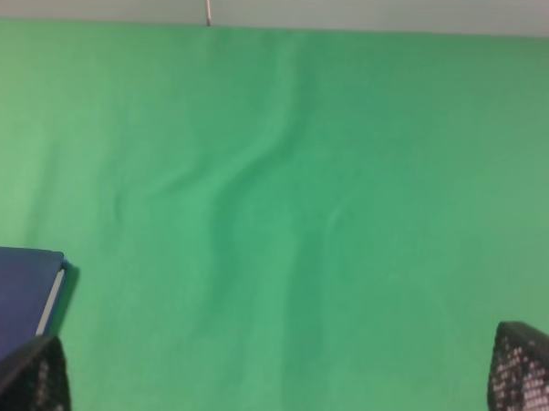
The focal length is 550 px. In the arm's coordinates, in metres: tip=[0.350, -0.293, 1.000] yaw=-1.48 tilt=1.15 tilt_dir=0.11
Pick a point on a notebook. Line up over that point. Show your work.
Notebook: pixel (2, 295)
Spot straight below the gripper: below the picture
Gap right in the picture ≈ -0.188 m
Gap up in the picture ≈ 0.179 m
Picture right, in the arm's axes = (cos(yaw), sin(yaw)) = (cos(-1.48), sin(-1.48)) = (0.091, -0.996)
Picture up, in the arm's axes = (-sin(yaw), cos(yaw)) = (0.996, 0.091)
Move = gap right * picture right + gap up * picture up = -0.188 * (0.091, -0.996) + 0.179 * (0.996, 0.091) = (0.161, 0.204) m
New position = tip + move = (0.350, -0.293) + (0.161, 0.204) = (0.511, -0.089) m
Length of the move = sqrt(0.161^2 + 0.204^2) = 0.260 m
Lined up before moving (within 0.02 m)? 0.260 >= 0.02, so no
